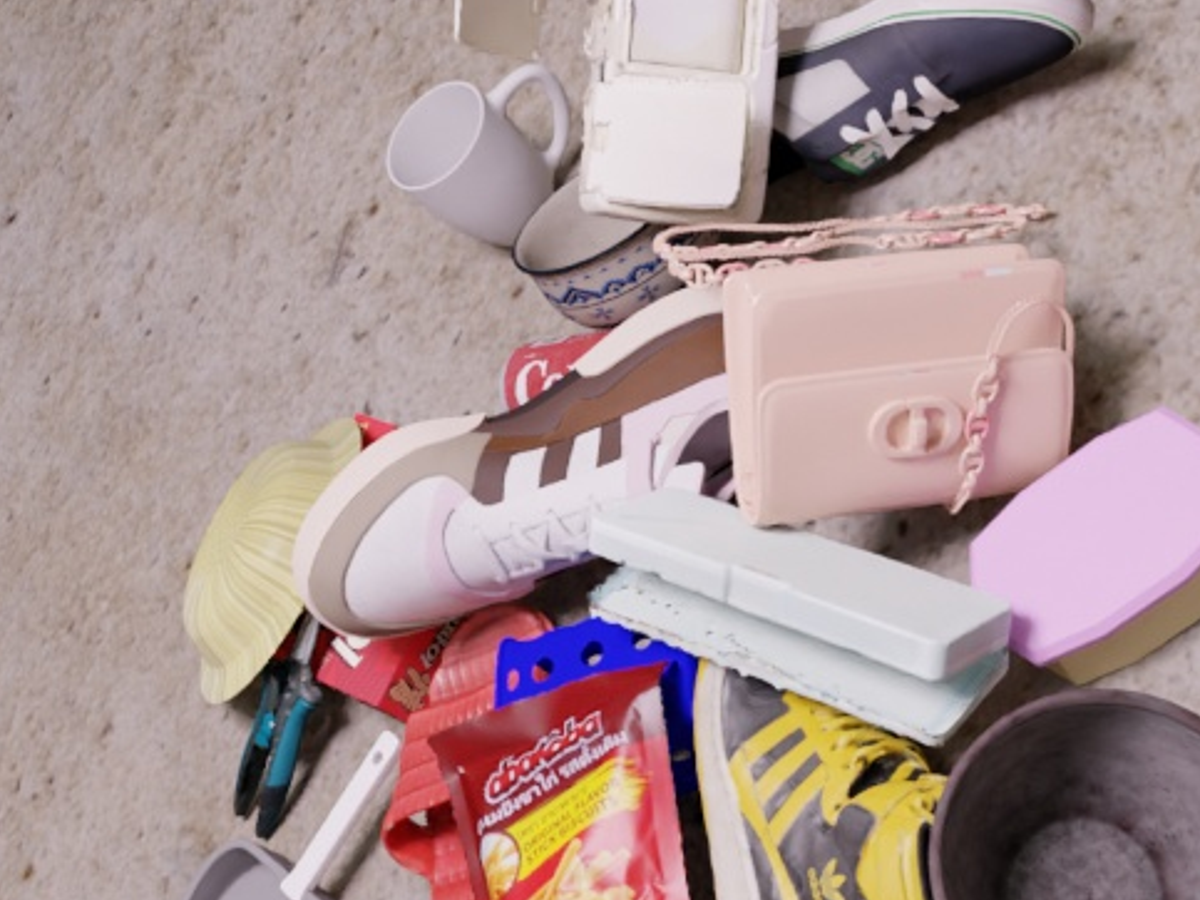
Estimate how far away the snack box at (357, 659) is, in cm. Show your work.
Edges: (394, 427), (314, 685)
True span ≈ 15.5 cm
Span in pixels = √((394 - 314)² + (685 - 427)²) = 270 px
Focal length ≈ 2280 px
Depth = focal length · true span / span in pixels = 2280 · 15.5 / 270 = 130.9 cm
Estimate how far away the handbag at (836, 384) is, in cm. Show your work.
Edges: (666, 268), (1062, 268)
True span ≈ 19.1 cm
Span in pixels = 1062 - 666 = 396 px
Depth = focal length · true span / span in pixels = 2280 · 19.1 / 396 = 110.0 cm
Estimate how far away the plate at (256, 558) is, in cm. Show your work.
Edges: (324, 425), (222, 704)
True span ≈ 17.2 cm
Span in pixels = √((324 - 222)² + (704 - 425)²) = 297 px
Depth = focal length · true span / span in pixels = 2280 · 17.2 / 297 = 132.0 cm
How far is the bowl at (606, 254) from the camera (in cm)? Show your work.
Edges: (556, 190), (658, 300)
True span ≈ 8.2 cm
Span in pixels = √((658 - 556)² + (300 - 190)²) = 150 px
Depth = focal length · true span / span in pixels = 2280 · 8.2 / 150 = 124.6 cm
